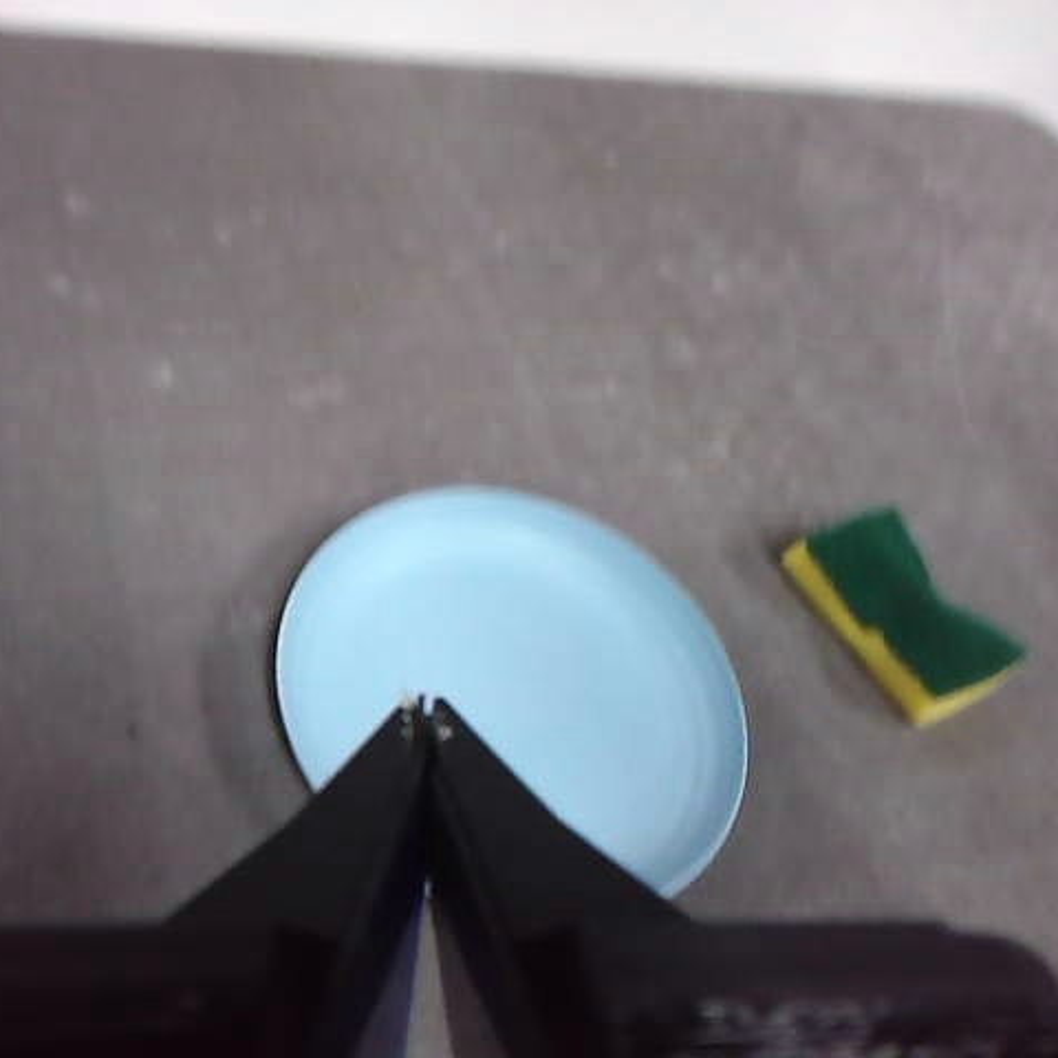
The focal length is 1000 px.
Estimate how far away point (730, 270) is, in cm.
69.8
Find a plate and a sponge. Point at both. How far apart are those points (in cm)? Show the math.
Plate: at (512, 682), depth ≈ 43.5 cm
Sponge: at (904, 616), depth ≈ 47.9 cm
Difference across the image ≈ 19.2 cm
Depth difference = 47.9 - 43.5 = 4.4 cm
Total distance = √(difference across the image² + depth difference²) = √(19.2² + 4.4²) = 19.7 cm
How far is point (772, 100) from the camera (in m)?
0.896
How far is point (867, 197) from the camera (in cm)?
82.0
